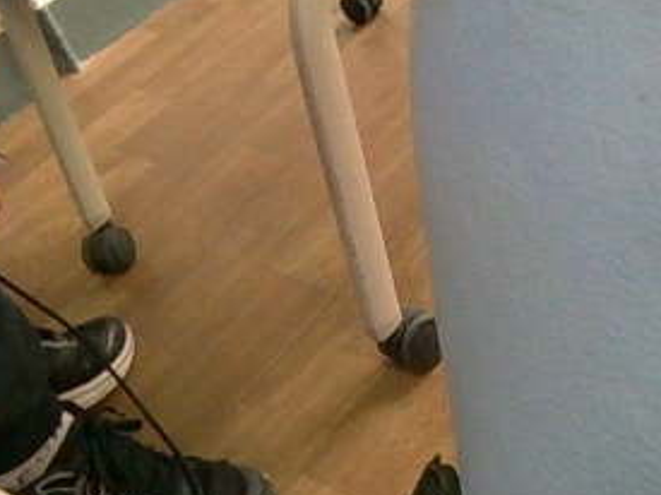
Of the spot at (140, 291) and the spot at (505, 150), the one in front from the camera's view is the spot at (505, 150).
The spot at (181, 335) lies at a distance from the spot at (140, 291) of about 12 cm.
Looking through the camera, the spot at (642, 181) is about 7 cm away.
